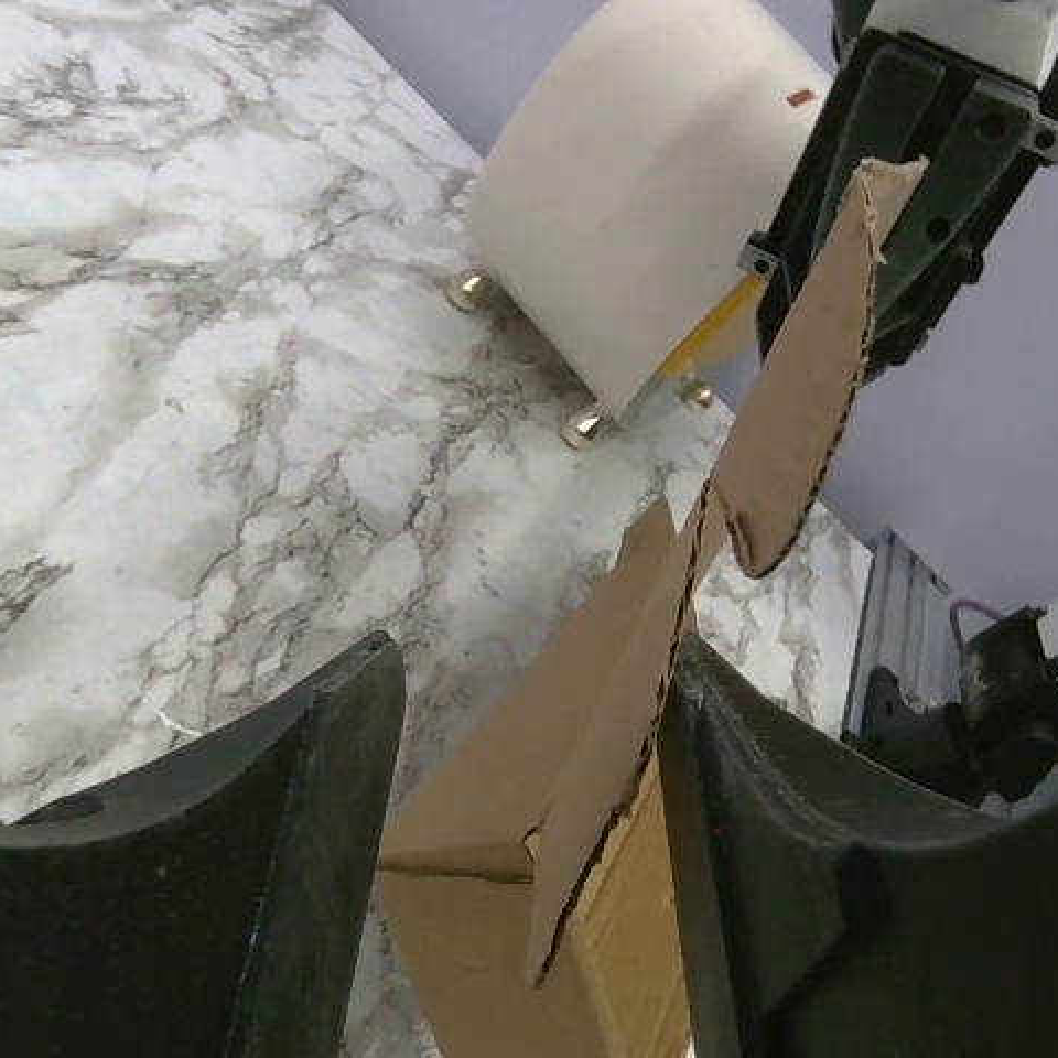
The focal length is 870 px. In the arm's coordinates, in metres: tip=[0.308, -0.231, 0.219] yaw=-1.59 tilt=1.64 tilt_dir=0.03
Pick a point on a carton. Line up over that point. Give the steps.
Carton: pixel (523, 860)
Spot straight below the gripper: (158, 979)
Error right in the image: about 0.030 m
Error up in the image: about -0.012 m, ignoring height (the point only appears above the landing spot because of the viewpoint)
Image right, in the arm's axes = (cos(yaw), sin(yaw)) = (cos(-1.59), sin(-1.59)) = (-0.019, -1.000)
Image up, in the arm's axes = (-sin(yaw), cos(yaw)) = (1.000, -0.019)
Move = error right * image right + error up * image up = 0.030 * (-0.019, -1.000) + (-0.012) * (1.000, -0.019) = (-0.013, -0.030) m
Goal = tip + move = (0.308, -0.231) + (-0.013, -0.030) = (0.295, -0.261) m
Length of the move = sqrt((-0.013)^2 + (-0.030)^2) = 0.033 m
Lined up already (within 0.02 m)? 0.033 >= 0.02, so no
